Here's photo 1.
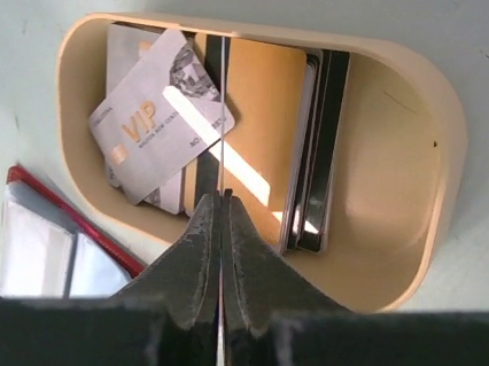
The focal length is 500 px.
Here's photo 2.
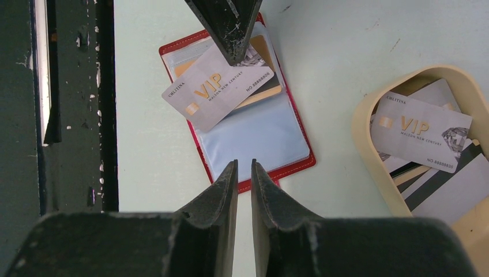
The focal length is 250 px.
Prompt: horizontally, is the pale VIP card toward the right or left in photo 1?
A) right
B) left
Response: B)

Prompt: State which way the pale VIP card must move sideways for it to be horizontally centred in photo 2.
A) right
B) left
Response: B)

